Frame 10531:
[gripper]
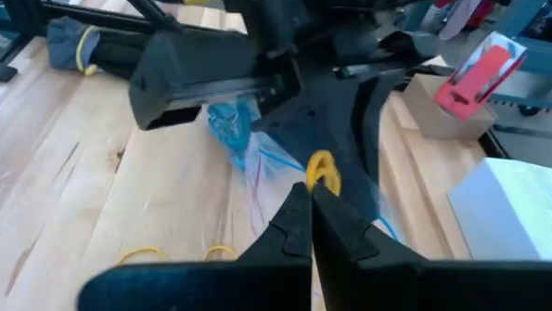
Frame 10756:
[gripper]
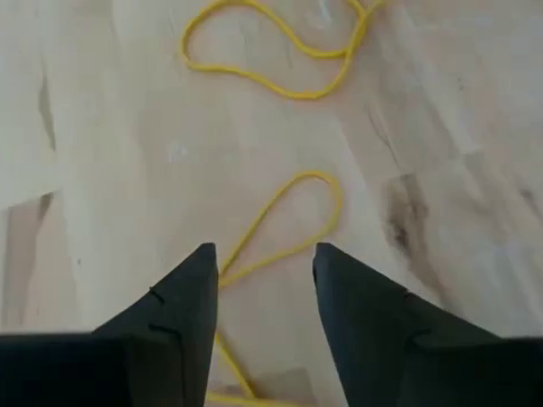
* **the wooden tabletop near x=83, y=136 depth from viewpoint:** 170mm.
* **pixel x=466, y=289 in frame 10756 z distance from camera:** 133mm.
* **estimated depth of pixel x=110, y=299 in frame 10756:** 149mm.
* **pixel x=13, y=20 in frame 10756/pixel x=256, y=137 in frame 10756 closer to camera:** Pixel x=256, y=137 in frame 10756.
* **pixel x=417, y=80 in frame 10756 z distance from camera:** 153mm.
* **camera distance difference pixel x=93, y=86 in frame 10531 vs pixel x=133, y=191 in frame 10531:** 84mm.
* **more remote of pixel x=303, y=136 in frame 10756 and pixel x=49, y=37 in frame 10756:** Pixel x=49, y=37 in frame 10756.
